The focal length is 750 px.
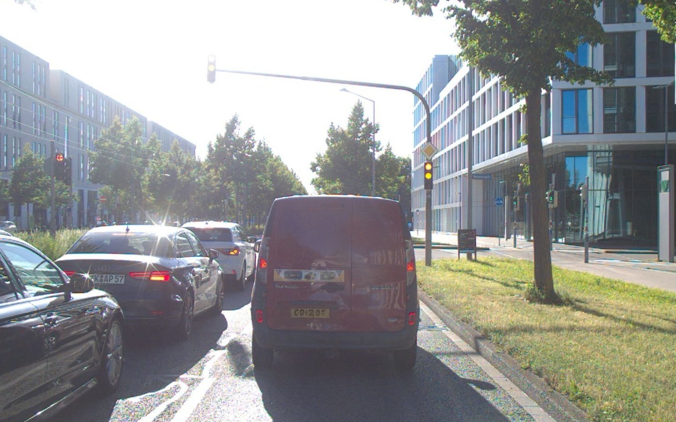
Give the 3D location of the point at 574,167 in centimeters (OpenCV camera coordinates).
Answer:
(1707, -299, 5366)

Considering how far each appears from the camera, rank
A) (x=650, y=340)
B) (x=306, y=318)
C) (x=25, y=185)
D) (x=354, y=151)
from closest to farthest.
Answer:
(x=306, y=318) < (x=650, y=340) < (x=354, y=151) < (x=25, y=185)

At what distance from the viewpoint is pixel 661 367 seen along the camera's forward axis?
7305mm

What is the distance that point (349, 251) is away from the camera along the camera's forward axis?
7.59 m

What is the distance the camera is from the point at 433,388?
7.04 m

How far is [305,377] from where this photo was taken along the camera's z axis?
7.46 metres

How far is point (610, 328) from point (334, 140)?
58.8 meters

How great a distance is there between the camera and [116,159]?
225 feet

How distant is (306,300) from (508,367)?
2.29 m

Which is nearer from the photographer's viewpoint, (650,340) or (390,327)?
(390,327)

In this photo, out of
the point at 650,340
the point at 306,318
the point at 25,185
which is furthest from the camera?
the point at 25,185

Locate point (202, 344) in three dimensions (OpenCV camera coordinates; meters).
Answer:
(-1.71, 1.60, 9.46)

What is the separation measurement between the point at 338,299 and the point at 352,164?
5972 centimetres

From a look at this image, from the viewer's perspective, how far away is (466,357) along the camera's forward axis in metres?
8.77

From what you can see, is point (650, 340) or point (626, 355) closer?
point (626, 355)

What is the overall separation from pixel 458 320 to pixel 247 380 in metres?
4.60

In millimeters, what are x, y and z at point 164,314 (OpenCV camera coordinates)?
(-2067, 1175, 8974)

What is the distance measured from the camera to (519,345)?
8.53 metres

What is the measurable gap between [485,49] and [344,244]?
8.85 meters

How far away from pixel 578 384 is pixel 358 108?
63.3 m

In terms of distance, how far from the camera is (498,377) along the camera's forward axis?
7.52 m

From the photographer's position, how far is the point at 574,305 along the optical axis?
494 inches

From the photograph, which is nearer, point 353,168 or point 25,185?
point 353,168
